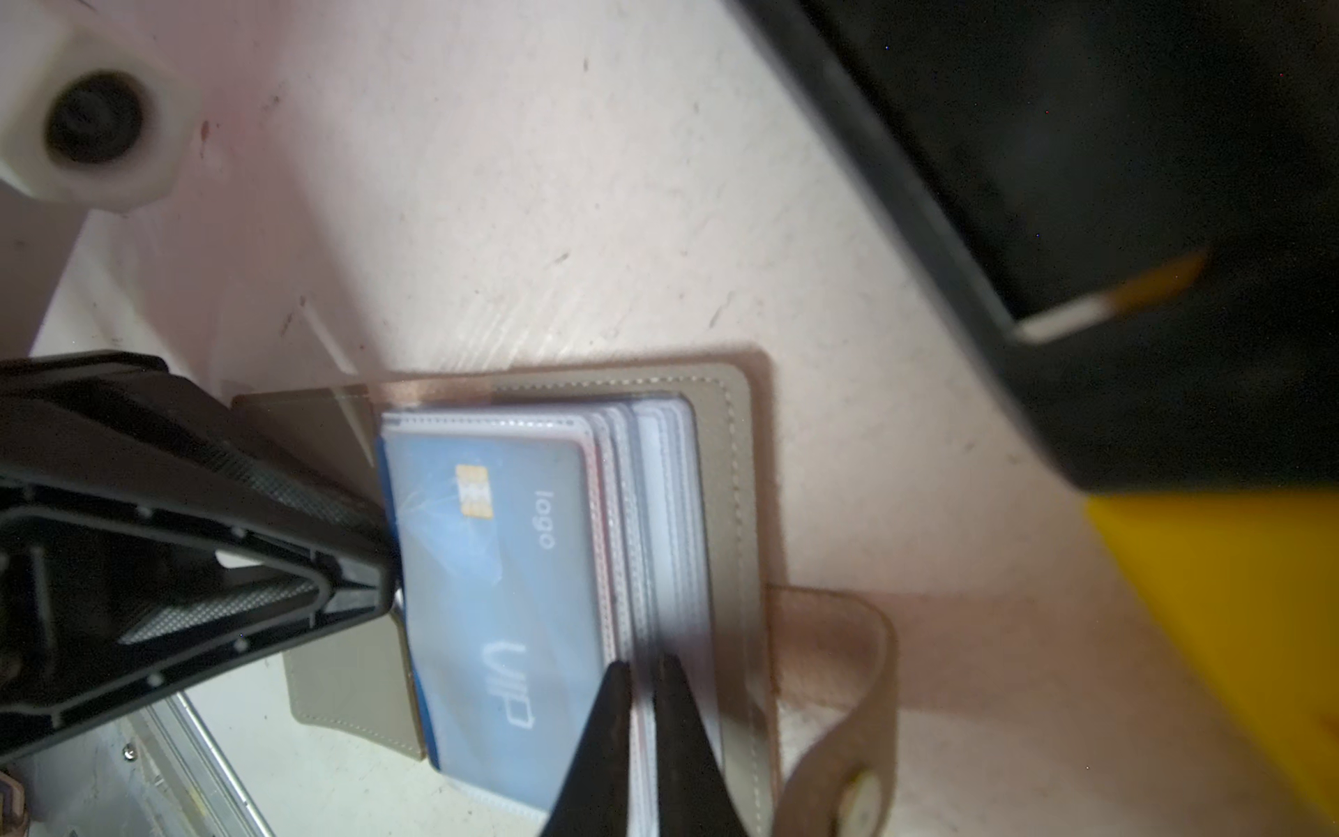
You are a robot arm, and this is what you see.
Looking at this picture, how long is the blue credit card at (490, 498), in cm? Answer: 9.3 centimetres.
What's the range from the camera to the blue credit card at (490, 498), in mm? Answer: The blue credit card at (490, 498) sits about 102 millimetres away.
